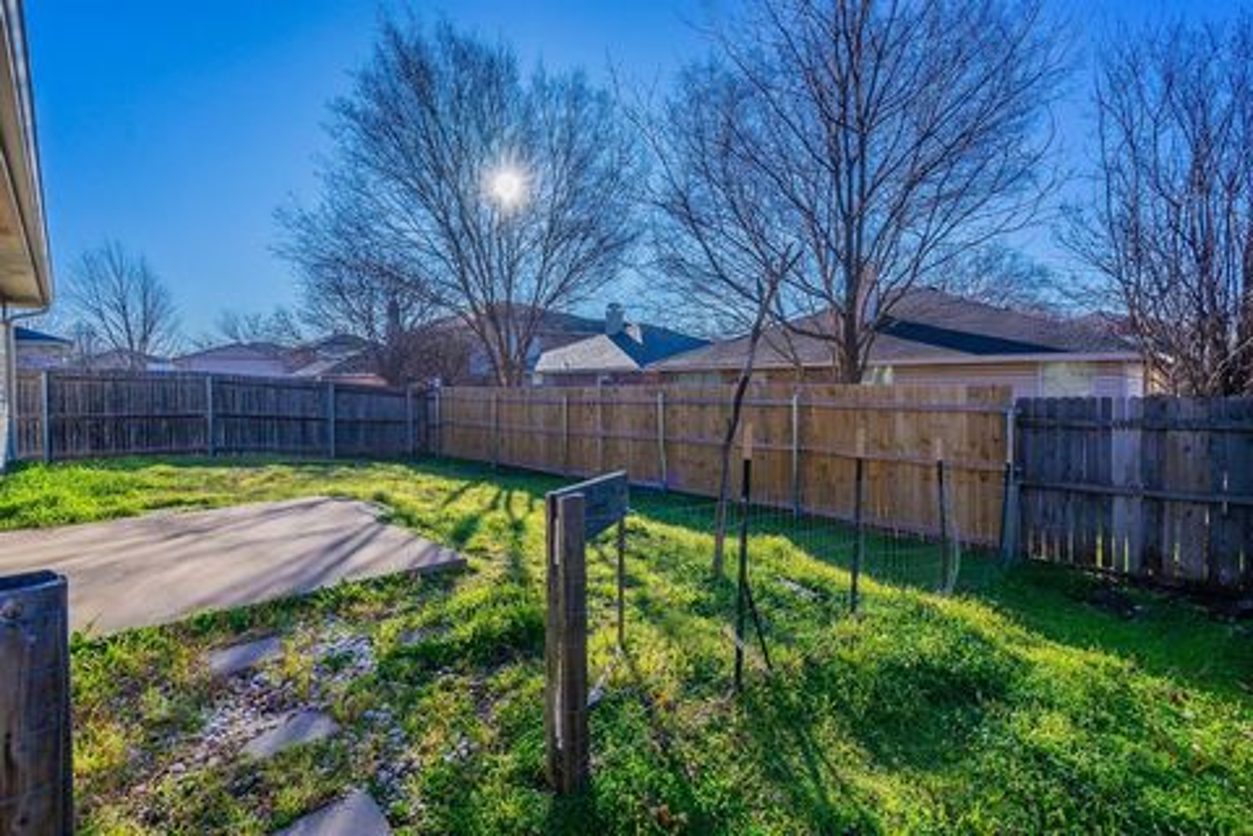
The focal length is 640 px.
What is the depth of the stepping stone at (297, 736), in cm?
248.4
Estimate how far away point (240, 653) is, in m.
3.07
